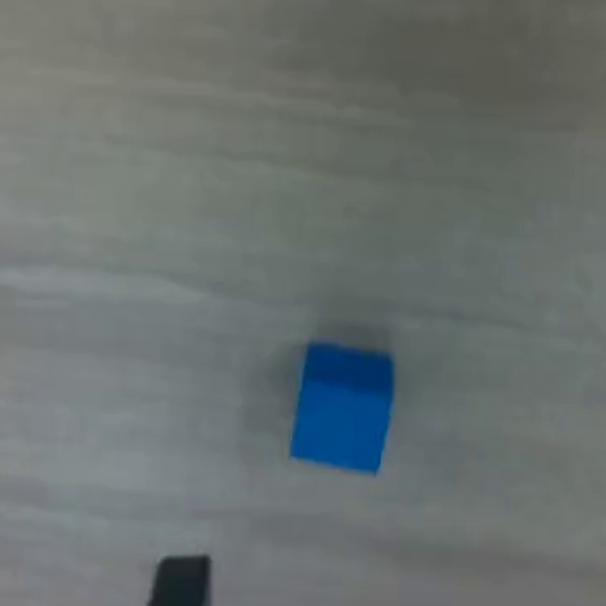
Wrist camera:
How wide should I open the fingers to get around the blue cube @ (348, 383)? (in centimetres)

2.4

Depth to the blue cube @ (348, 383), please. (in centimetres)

27.8

